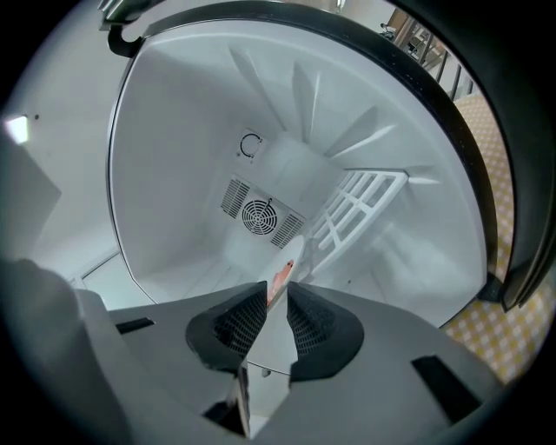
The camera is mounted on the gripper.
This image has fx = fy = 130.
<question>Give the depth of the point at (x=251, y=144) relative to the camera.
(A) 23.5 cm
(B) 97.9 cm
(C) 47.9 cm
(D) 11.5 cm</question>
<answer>A</answer>
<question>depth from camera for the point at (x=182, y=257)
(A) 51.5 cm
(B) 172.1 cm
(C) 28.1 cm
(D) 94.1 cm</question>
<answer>C</answer>
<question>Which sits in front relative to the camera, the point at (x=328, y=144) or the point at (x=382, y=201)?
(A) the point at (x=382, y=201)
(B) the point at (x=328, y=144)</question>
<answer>A</answer>
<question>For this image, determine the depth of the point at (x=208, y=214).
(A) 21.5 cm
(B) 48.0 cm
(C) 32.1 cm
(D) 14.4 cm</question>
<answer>C</answer>
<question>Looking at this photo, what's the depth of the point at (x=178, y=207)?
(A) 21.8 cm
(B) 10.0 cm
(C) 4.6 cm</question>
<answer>A</answer>
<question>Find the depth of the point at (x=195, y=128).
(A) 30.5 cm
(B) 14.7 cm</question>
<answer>B</answer>
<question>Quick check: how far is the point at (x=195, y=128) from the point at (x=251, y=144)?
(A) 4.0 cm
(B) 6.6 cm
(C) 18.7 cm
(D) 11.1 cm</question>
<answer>D</answer>
